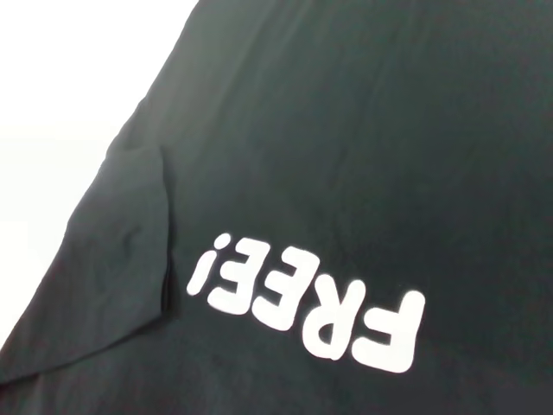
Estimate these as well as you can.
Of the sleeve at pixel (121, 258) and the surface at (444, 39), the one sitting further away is the sleeve at pixel (121, 258).
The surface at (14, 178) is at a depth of 23.7 inches.
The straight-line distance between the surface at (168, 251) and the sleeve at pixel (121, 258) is 2.0 inches.
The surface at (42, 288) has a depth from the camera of 18.8 inches.
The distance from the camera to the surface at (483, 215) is 11.8 inches.
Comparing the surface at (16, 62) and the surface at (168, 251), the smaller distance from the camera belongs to the surface at (168, 251).
